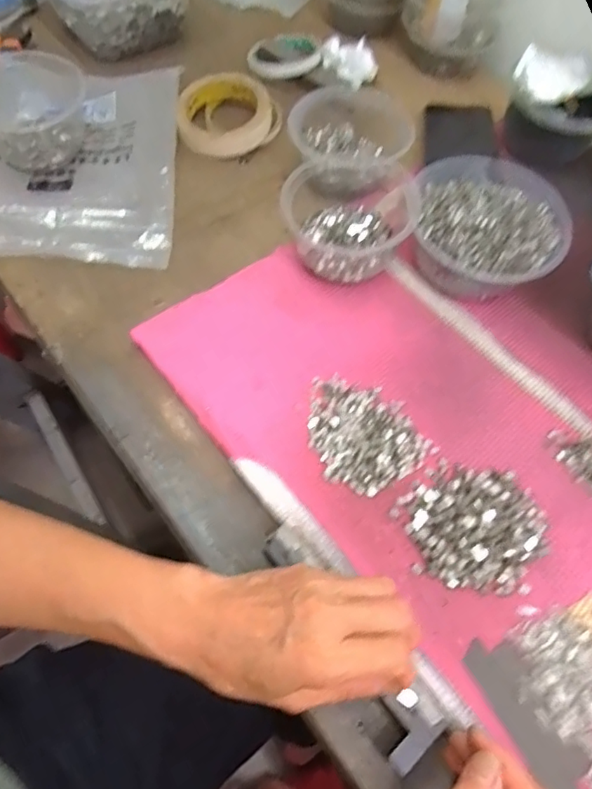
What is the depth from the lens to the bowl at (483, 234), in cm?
47.9
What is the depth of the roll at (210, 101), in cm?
57.4
